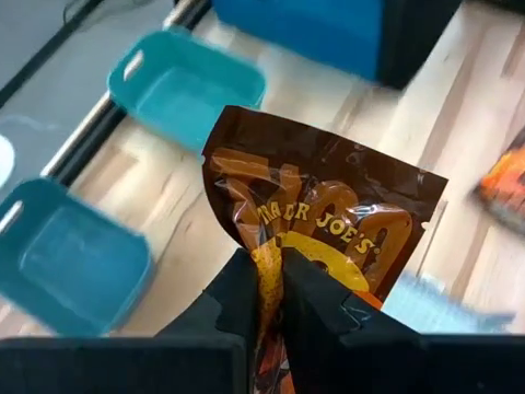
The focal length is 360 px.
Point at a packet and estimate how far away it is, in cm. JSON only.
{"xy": [308, 192], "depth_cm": 10.4}
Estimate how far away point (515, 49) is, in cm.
42.8
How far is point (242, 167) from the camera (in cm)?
10.1
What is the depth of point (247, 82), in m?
0.384
